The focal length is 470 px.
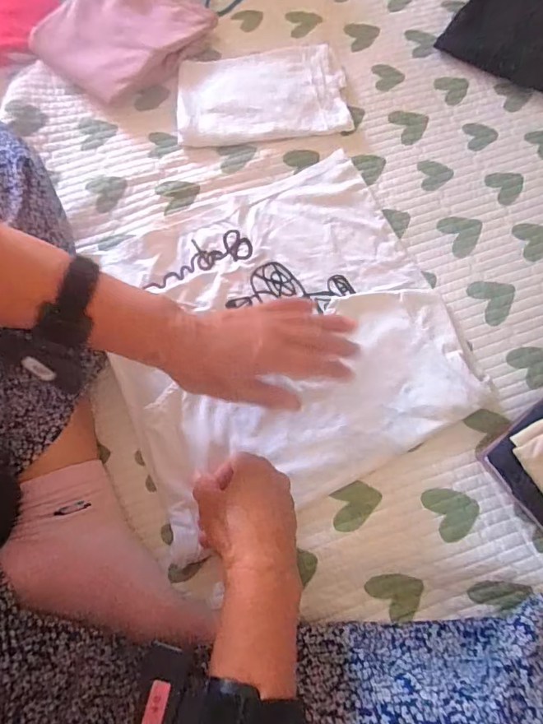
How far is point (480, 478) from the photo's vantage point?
0.449m

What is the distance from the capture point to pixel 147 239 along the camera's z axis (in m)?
0.515

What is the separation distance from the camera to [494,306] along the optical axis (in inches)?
19.91

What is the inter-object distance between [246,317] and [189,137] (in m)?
0.298

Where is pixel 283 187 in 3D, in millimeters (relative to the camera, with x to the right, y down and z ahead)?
(14, -205, 556)

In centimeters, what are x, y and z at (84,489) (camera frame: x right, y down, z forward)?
(-17.0, 11.6, 43.0)

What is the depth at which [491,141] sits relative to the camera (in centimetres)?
58.2

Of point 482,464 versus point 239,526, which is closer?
point 239,526

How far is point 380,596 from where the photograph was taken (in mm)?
416

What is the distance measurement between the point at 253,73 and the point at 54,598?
61.4cm

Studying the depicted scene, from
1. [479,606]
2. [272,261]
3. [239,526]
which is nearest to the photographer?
[239,526]

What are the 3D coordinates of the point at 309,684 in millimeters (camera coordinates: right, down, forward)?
(28, 232, 342)

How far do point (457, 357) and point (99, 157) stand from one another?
0.470 m

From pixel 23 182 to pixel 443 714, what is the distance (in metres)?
0.522

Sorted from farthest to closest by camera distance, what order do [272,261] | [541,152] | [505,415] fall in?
[541,152], [272,261], [505,415]

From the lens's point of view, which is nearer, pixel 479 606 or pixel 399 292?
pixel 479 606

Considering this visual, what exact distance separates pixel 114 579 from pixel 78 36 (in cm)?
63.1

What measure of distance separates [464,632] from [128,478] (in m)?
0.326

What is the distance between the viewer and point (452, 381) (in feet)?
1.522

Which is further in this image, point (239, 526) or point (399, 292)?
point (399, 292)

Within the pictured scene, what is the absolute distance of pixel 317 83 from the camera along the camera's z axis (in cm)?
59.0

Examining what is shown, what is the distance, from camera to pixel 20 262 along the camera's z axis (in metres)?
0.316

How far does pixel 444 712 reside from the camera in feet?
1.020
